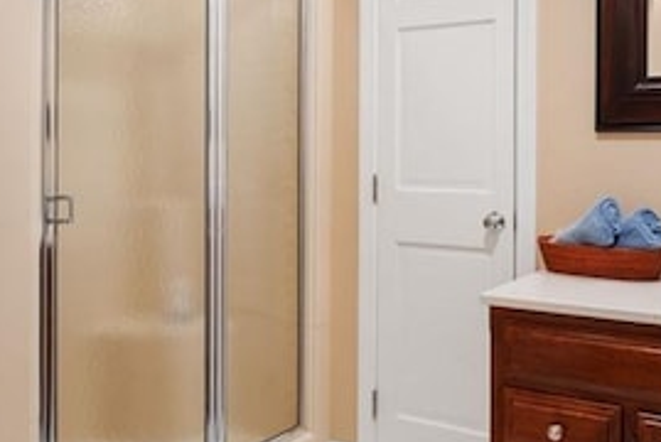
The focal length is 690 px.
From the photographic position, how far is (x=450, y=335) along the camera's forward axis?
96.5 inches

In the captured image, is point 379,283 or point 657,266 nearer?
point 657,266

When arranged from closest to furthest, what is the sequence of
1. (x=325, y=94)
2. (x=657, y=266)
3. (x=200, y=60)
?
(x=657, y=266)
(x=200, y=60)
(x=325, y=94)

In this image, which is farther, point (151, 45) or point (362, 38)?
point (362, 38)

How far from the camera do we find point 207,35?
2.22m

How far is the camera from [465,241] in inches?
93.9

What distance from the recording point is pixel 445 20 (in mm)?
2347

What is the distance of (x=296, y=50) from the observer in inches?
102

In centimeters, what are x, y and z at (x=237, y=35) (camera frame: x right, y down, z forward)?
(-31, -63, 234)

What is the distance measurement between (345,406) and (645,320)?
1.45m

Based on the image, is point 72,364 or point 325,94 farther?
point 325,94

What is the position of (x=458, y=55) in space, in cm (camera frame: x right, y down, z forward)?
(45, -58, 234)

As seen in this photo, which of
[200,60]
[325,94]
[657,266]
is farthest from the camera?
[325,94]

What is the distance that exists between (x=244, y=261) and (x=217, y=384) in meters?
0.41

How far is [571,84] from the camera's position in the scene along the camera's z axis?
2125 millimetres

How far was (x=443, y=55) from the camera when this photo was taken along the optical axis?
7.77 feet

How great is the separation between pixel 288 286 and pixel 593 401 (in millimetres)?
1304

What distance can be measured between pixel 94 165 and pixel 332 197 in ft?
3.20

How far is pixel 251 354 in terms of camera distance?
253 centimetres

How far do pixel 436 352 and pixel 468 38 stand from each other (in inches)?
44.1

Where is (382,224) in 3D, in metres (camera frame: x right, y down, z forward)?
(0.20, 0.01, 2.57)

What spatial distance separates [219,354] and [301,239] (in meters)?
0.53

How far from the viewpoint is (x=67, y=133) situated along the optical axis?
190 cm
